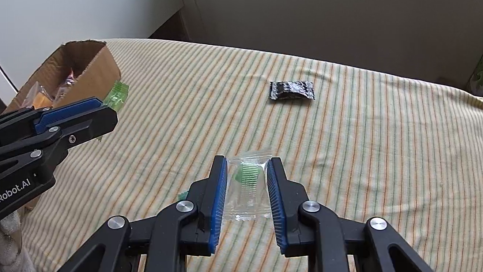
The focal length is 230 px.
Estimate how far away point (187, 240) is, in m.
0.065
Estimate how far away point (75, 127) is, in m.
0.109
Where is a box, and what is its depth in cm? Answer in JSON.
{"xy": [93, 66], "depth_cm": 25.3}
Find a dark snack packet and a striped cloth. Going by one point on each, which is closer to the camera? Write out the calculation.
Dark snack packet: at (280, 90), depth ≈ 25.6 cm
Striped cloth: at (412, 153), depth ≈ 18.8 cm
Comparison: 18.8 < 25.6
Closer to the camera: striped cloth
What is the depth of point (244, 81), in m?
0.281
